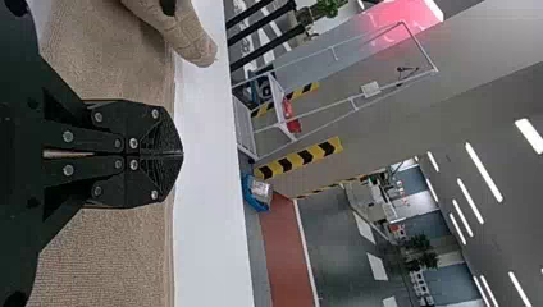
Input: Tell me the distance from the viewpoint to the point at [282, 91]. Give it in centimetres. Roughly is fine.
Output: Measured from the camera, the point at [282, 91] is 242 centimetres away.
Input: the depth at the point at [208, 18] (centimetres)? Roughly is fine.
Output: The point at [208, 18] has a depth from the camera of 68 centimetres.
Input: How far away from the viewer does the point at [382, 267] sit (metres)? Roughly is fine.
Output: The point at [382, 267] appears at a camera distance of 7.34 metres.
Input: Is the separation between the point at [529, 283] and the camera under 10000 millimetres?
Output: Yes.
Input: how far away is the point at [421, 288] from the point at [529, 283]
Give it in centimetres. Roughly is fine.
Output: Between the point at [529, 283] and the point at [421, 288], the distance is 827 centimetres.
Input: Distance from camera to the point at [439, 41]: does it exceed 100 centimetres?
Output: Yes.
